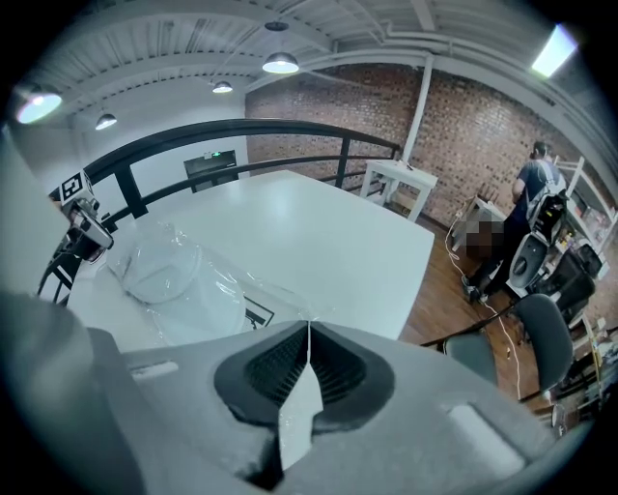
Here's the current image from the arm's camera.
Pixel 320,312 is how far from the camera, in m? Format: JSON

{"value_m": 0.162}

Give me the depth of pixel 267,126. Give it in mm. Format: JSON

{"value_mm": 553}

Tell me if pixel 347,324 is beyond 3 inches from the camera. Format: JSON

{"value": true}

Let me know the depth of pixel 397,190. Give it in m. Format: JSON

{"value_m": 2.110}

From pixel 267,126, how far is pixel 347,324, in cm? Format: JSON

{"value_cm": 82.3}

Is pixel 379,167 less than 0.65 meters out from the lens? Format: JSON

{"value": false}

